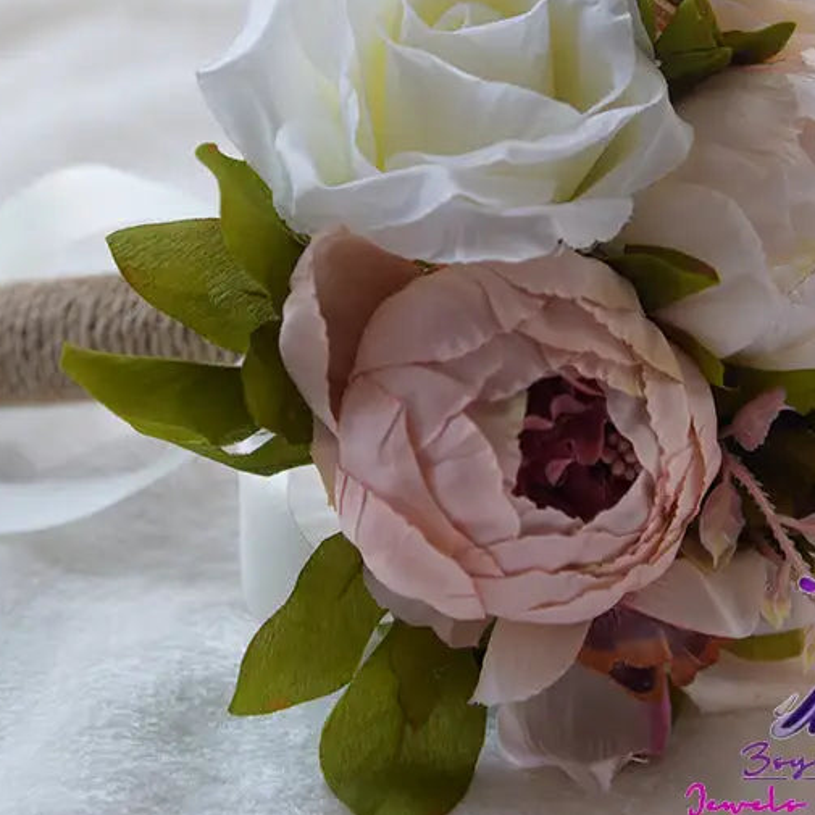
Prompt: The large pink peony bloom at (497, 439): how wide? Answer in mm.
Response: ~93 millimetres

Prompt: How far does the camera sit from the large pink peony bloom at (497, 439)? Answer in mm.
Response: ~531 millimetres

